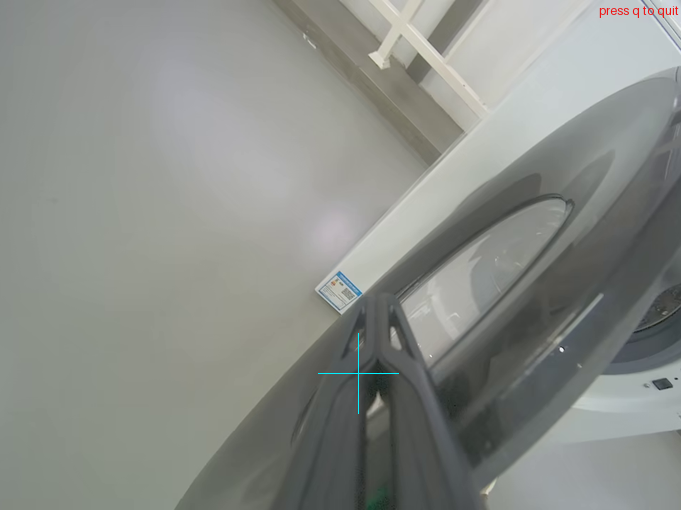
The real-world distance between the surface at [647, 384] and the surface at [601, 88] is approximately 47.5 cm.
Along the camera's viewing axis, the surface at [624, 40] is 28.8 cm out.
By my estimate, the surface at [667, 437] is 131.2 cm from the camera.
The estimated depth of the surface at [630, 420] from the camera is 52.5 cm.
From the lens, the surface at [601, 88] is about 31.4 cm away.
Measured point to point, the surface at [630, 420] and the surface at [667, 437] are 135.0 cm apart.
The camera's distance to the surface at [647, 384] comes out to 48.4 cm.
